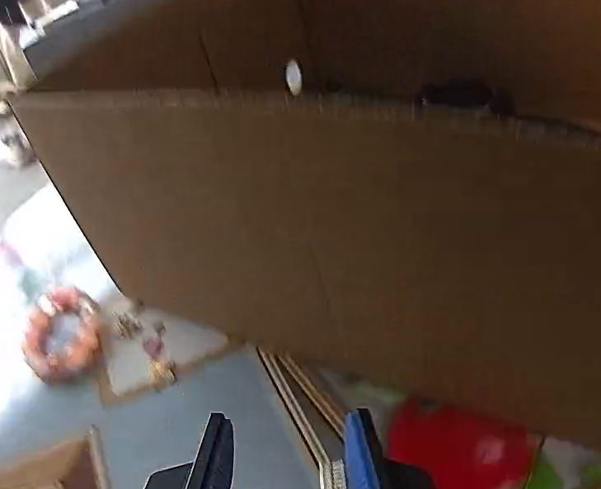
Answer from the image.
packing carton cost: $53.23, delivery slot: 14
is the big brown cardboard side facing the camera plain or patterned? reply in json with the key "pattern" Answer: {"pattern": "plain"}
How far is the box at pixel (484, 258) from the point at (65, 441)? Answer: about 17.9 centimetres
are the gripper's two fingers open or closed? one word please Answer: open
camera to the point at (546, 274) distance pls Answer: about 9.3 centimetres
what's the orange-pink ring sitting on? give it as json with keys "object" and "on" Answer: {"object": "orange-pink ring", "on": "grey surface"}
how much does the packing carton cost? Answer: the packing carton costs $53.23.
